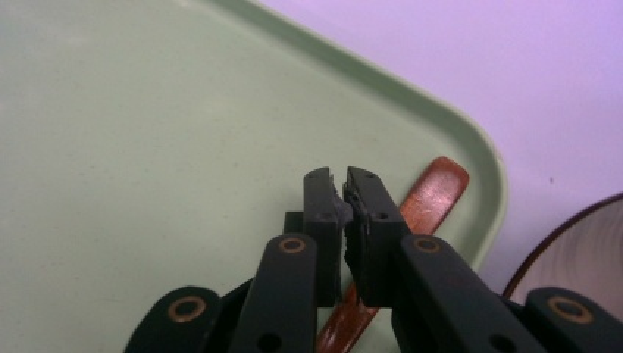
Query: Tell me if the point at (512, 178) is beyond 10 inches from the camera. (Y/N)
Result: N
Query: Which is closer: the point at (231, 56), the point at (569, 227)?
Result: point at (569, 227)
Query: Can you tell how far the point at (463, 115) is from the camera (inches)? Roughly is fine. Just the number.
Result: 5
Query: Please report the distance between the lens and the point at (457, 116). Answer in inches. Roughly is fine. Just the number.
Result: 5
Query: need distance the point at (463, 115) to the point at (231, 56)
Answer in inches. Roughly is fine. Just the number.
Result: 4
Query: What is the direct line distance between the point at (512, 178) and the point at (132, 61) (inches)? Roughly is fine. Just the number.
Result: 7
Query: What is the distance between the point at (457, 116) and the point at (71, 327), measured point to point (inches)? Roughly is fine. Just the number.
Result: 6
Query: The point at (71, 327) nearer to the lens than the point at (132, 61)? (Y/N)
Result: Y
